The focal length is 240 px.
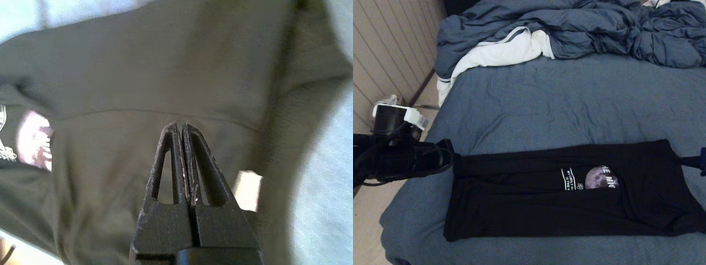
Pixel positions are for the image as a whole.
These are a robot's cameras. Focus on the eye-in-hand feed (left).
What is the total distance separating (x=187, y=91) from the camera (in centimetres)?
16.2

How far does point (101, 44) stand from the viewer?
0.578 feet

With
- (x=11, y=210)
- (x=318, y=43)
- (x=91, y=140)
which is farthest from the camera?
(x=11, y=210)

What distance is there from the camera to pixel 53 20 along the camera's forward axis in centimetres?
21.8

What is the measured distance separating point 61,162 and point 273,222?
185 millimetres

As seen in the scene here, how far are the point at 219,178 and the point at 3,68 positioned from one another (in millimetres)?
246

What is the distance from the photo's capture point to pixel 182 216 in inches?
3.05

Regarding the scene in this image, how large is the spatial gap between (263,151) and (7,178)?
28.2 cm

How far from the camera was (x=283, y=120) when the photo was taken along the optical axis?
0.487 ft

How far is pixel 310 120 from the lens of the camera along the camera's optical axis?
151mm

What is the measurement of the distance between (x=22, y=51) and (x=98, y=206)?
0.163 metres

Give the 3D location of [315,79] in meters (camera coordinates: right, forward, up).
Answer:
(0.078, 0.139, 0.030)

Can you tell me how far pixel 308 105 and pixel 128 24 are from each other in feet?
0.428

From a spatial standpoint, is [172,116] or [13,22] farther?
[13,22]

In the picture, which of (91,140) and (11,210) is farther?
(11,210)

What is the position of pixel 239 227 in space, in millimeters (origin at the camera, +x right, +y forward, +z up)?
(20, 75, -30)

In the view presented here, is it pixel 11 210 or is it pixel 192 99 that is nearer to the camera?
pixel 192 99

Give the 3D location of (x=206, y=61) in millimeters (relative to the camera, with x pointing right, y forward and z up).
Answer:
(19, 155, 46)

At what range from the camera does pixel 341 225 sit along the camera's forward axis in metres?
0.152

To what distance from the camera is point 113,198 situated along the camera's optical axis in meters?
0.215

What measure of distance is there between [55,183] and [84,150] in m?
0.058

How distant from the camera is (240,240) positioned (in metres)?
0.071

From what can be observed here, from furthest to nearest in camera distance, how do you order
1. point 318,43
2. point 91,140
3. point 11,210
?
point 11,210, point 91,140, point 318,43
